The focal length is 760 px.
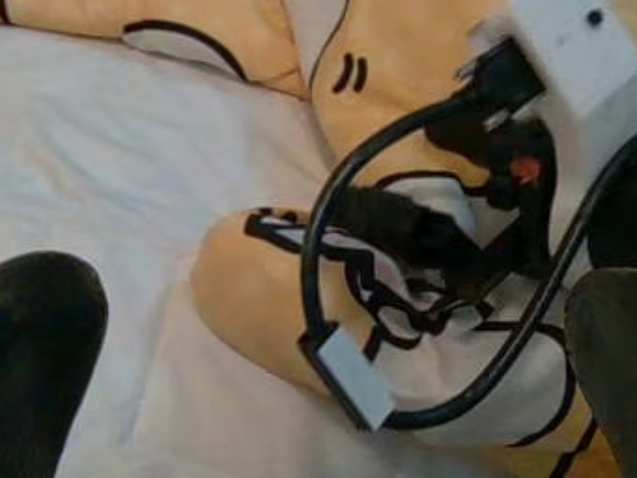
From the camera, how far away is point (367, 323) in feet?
0.951

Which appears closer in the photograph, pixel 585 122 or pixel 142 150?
pixel 585 122

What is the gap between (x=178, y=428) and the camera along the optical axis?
0.296 m

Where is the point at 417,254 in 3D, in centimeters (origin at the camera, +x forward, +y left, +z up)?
(28.7, -3.6, -0.6)

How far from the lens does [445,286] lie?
296mm

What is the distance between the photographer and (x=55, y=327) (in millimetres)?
82

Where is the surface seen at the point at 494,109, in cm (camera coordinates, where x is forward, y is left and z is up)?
(26.3, -5.9, 4.4)

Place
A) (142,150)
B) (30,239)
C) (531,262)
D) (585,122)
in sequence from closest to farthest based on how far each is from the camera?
(585,122), (531,262), (30,239), (142,150)

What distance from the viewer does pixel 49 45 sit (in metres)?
0.442

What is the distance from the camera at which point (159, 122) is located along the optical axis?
0.413 metres

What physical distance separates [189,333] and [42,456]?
241 mm

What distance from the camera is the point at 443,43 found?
1.236 ft

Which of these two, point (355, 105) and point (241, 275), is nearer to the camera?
point (241, 275)

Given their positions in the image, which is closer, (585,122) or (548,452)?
(585,122)

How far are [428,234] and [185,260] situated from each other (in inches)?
4.71

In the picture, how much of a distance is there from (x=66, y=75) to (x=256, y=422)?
0.237 m

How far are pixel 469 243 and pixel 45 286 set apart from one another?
223mm

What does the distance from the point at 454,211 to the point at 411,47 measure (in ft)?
0.418

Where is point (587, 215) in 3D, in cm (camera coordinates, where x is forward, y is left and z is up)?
(26.3, -9.1, 0.8)

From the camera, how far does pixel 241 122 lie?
429 millimetres

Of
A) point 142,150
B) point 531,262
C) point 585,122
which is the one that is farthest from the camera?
point 142,150

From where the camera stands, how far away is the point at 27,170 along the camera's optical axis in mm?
367
